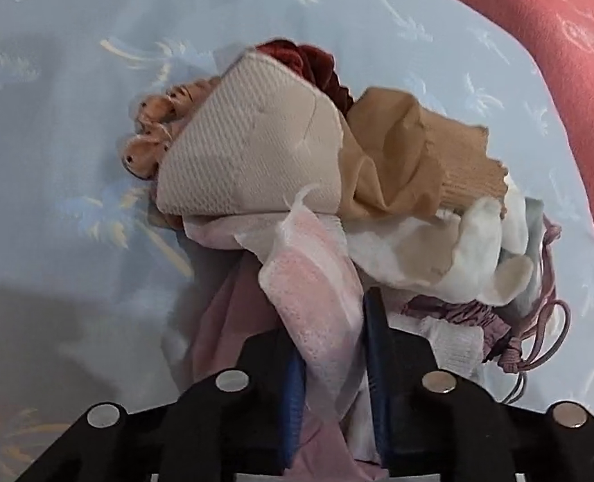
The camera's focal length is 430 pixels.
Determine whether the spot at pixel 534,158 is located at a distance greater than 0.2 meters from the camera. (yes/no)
yes
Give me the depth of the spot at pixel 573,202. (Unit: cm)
around 33.0 centimeters
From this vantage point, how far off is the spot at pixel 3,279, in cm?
around 13.3 centimeters
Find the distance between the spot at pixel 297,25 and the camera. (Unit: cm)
around 23.7 centimeters
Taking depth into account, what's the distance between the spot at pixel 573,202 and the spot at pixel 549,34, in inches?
around 9.1 inches
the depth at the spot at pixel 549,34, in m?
around 0.402 meters
